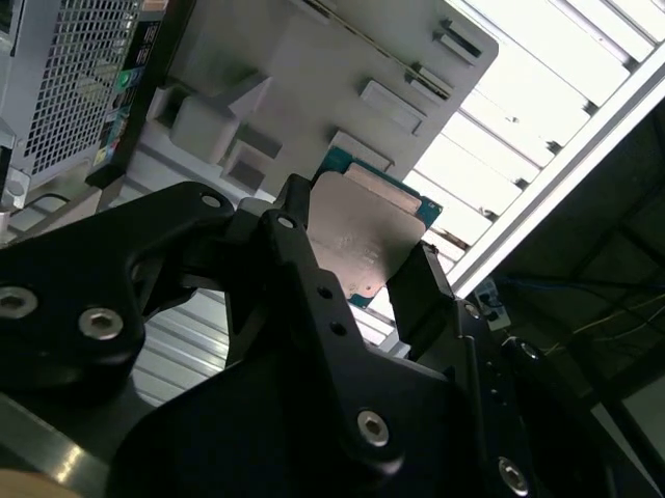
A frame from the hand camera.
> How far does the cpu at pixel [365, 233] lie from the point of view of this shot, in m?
roughly 0.145 metres
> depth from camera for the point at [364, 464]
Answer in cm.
roughly 5.5 centimetres
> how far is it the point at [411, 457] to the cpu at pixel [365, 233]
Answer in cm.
roughly 8.7 centimetres
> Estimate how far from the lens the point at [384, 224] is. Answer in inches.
roughly 5.6 inches
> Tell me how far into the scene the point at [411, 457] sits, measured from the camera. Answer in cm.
roughly 6.7 centimetres
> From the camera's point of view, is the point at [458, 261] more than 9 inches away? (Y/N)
Y
